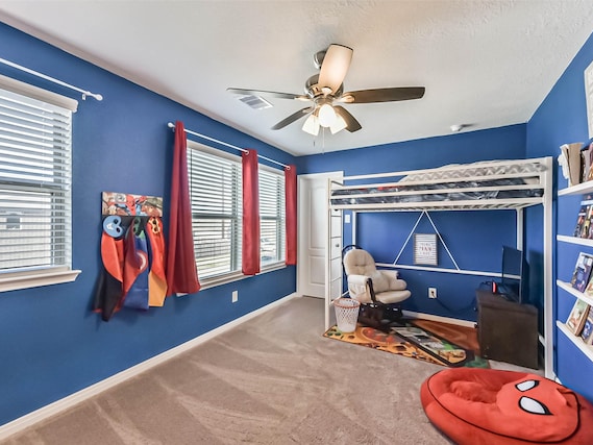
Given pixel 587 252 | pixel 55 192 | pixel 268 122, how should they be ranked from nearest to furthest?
pixel 587 252, pixel 55 192, pixel 268 122

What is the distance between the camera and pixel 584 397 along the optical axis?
1.50m

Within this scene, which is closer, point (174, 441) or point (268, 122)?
point (174, 441)

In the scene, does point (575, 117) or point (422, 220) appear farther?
point (422, 220)

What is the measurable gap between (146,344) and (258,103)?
96.5 inches

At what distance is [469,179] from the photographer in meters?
2.28

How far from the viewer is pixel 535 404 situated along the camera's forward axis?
4.60ft

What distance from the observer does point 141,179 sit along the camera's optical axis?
235 cm

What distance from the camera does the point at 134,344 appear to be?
7.53ft

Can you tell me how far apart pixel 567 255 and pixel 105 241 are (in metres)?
3.44

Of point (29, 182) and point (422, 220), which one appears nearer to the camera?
point (29, 182)

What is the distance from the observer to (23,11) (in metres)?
1.59

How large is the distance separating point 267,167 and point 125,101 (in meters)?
1.92

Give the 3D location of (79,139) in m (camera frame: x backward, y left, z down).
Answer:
(-1.98, 1.57, -0.61)

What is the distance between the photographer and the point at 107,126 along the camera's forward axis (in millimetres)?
2133

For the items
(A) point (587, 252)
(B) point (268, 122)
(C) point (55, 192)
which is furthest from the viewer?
(B) point (268, 122)

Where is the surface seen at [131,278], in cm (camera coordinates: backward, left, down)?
(-215, 130, 45)

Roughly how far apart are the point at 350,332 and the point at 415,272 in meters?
1.31

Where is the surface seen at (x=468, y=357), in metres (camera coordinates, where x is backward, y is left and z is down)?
(-2.39, -1.63, 1.28)

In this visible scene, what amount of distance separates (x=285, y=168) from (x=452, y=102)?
245 cm

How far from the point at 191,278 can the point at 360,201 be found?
1.93 m

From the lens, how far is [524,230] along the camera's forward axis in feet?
9.55

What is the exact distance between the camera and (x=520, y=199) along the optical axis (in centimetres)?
211
